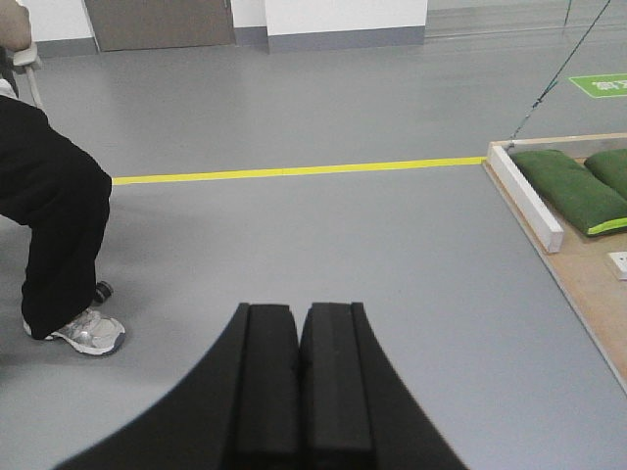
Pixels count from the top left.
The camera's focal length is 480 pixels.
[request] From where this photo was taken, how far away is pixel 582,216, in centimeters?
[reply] Around 142.8 centimeters.
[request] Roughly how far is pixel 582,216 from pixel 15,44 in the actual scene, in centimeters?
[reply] It's about 162.8 centimeters.
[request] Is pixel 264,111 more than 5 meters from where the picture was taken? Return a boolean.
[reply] False
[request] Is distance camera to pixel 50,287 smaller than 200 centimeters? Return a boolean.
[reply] True
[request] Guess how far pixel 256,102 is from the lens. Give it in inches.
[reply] Its depth is about 97.5 inches.
